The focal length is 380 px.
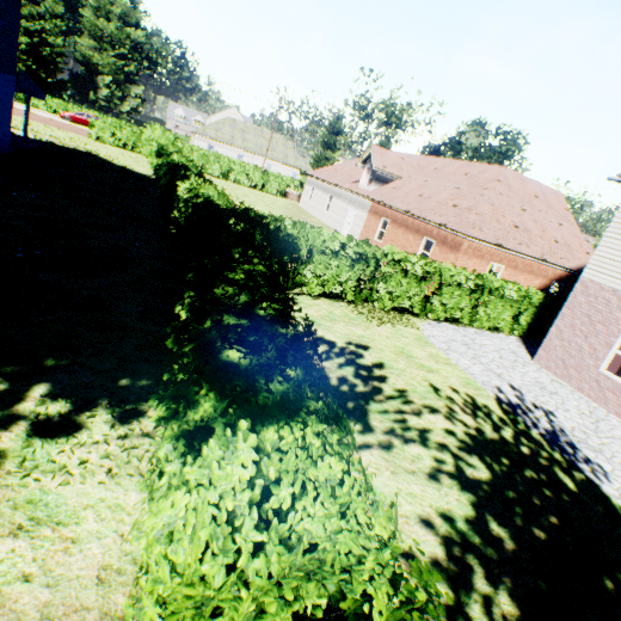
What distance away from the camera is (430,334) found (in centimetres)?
1346

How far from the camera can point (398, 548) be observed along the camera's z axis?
2279mm

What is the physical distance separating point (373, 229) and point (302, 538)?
25451 millimetres

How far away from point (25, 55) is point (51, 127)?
3045 centimetres

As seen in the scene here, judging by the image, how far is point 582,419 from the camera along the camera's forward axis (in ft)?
35.4

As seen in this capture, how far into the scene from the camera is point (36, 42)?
53.8 m

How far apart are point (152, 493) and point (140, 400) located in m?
2.69

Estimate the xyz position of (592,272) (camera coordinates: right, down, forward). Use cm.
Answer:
(970, -133, 1306)

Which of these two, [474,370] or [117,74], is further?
[117,74]

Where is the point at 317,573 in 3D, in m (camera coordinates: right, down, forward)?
(0.03, 1.19, 1.80)

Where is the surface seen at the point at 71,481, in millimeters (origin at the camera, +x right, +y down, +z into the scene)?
(-2607, 1852, 4258)

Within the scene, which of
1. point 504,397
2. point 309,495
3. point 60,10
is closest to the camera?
point 309,495

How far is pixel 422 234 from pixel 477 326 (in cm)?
695

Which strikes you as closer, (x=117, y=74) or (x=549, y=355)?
(x=549, y=355)

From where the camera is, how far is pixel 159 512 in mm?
2118

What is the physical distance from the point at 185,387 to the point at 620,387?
45.9ft

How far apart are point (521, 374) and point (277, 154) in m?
62.5

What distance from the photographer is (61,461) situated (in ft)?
14.7

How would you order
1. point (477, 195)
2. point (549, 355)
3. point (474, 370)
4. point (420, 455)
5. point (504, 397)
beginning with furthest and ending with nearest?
point (477, 195) → point (549, 355) → point (474, 370) → point (504, 397) → point (420, 455)

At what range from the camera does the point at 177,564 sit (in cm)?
200

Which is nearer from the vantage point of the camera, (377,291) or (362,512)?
(362,512)

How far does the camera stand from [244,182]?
1591 inches

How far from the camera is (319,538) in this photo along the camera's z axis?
7.37 ft
